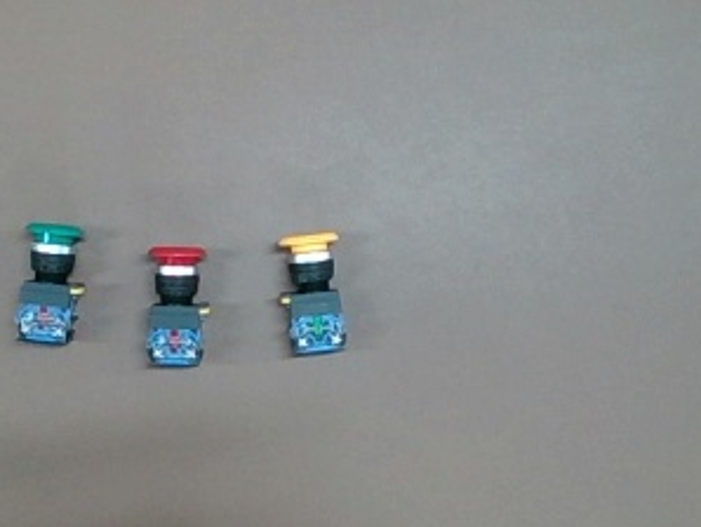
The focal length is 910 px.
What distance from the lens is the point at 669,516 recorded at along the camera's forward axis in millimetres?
638

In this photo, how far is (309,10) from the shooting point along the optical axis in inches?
24.41

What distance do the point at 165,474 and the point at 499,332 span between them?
9.66 inches

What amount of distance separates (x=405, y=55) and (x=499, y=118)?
75 mm

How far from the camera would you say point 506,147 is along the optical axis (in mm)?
632

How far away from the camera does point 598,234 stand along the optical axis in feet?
2.088

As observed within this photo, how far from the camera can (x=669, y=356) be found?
0.640 metres

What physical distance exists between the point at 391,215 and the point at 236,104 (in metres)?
0.127

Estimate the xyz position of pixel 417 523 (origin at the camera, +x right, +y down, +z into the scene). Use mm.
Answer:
(45, 178, 621)

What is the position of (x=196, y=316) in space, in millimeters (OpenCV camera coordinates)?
(-100, 34, 582)

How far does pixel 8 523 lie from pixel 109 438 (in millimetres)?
93

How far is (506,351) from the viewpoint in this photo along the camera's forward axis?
629 mm

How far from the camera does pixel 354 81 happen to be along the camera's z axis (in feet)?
2.041

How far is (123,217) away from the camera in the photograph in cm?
60.6

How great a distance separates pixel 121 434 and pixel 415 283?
22.4cm

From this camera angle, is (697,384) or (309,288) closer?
(309,288)

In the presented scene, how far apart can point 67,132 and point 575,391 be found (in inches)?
15.14

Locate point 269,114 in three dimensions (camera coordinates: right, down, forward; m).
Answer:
(-0.056, -0.099, 0.616)

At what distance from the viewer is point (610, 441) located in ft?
2.082
